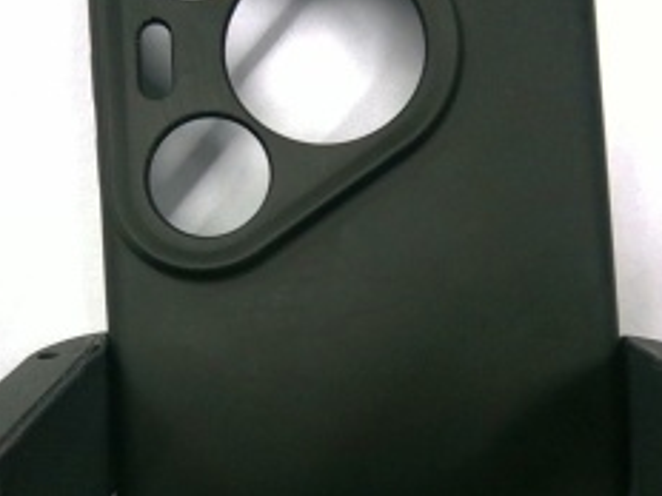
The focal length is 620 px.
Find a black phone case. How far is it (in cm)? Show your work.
Pixel: (372, 440)
Edges: (114, 338), (615, 311)
Size in the image = √((615 - 114)² + (338 - 311)²) = 502 px
True size ≈ 7.0 cm
Distance from the camera = focal length · true size / size in the image = 620 · 7.0 / 502 = 8.6 cm
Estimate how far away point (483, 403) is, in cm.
8.5
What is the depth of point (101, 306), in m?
0.10
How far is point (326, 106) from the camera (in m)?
0.10
